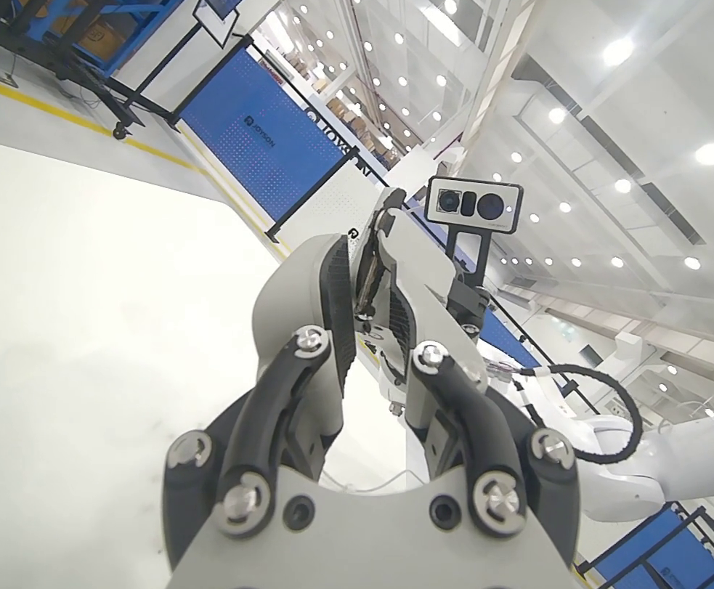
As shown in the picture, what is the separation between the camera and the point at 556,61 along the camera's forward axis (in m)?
3.892

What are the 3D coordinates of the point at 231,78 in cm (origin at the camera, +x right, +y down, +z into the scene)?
(-120.1, -205.3, 319.0)

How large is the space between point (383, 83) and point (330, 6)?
1.597m

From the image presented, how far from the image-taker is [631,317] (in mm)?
6219

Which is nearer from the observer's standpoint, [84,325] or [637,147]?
[84,325]

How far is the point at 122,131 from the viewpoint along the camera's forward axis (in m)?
2.174

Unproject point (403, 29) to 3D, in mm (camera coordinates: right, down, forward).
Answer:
(770, -4480, 5440)

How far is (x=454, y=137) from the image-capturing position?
6.309 m

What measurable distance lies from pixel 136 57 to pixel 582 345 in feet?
25.787

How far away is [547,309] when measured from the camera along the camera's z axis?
22.179ft

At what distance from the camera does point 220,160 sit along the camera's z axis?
10.889 ft

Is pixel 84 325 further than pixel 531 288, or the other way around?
pixel 531 288

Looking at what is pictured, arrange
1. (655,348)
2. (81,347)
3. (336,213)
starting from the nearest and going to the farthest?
(81,347), (336,213), (655,348)

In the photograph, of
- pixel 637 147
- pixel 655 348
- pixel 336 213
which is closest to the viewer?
pixel 336 213

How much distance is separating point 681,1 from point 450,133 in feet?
13.421

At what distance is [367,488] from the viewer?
43.6 cm

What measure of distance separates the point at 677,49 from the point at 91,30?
15.927 ft

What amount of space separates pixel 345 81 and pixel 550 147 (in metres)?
3.884

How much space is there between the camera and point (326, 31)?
6.104 m

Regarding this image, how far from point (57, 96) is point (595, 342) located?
8157 millimetres

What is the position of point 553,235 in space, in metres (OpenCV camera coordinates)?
(3.894, -1.159, 6.529)

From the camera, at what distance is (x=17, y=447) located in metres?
0.186
